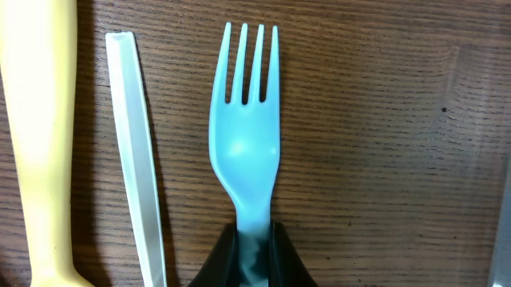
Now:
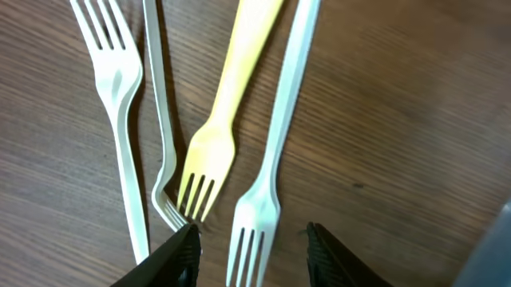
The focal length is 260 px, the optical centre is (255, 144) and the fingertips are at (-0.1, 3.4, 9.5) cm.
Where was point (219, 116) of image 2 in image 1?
[42, 270]
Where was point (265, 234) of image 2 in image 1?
out of view
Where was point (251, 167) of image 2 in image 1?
out of view
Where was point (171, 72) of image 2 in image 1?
out of view
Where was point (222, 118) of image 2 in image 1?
[48, 271]
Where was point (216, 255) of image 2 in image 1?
out of view
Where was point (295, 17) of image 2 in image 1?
[111, 87]
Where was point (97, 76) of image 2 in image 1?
out of view
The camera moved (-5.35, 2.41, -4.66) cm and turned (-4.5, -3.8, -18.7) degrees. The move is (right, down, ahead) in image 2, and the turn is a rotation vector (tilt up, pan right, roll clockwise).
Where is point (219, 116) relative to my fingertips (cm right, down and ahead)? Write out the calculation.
Same point in image 1: (42, 270)
Lens distortion: small
Without the rotation = (42, 270) rotated by (4.5, 3.8, 18.7) degrees = (50, 175)
Disparity in x = 50 - 219 = -169 px
Pixels from centre = 50 - 255 = -205 px
Depth = (focal length · move right - pixels from centre · move ahead) / disparity = (260 · (-5.35) - (-205) · (-4.66)) / (-169) = (-1391 - 955.3) / (-169) = -2346.3 / (-169) = 13.9 cm
Right of the camera = (x - centre x) · depth / focal length = (219 - 255) · 13.9 / 260 = -1.9 cm
Down from the camera = (y - centre y) · depth / focal length = (116 - 144) · 13.9 / 260 = -1.5 cm
Offset = (right, down, depth) - fingertips = (-1.9, -1.5, 13.9) - (-0.1, 3.4, 9.5) = (-1.8, -4.9, 4.4) cm
If I closed now, would that point be between the fingertips? no
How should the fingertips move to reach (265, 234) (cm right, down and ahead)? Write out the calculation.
Same point in image 1: out of view, so can't triangulate
Depth ≈ 16.3 cm
Right of the camera = (x - centre x) · depth / focal length = (265 - 255) · 16.3 / 260 = 0.6 cm
Down from the camera = (y - centre y) · depth / focal length = (234 - 144) · 16.3 / 260 = 5.6 cm
Offset = (right, down, depth) - fingertips = (0.6, 5.6, 16.3) - (-0.1, 3.4, 9.5) = (0.7, 2.2, 6.8) cm
If I closed now, would that point be between the fingertips? no
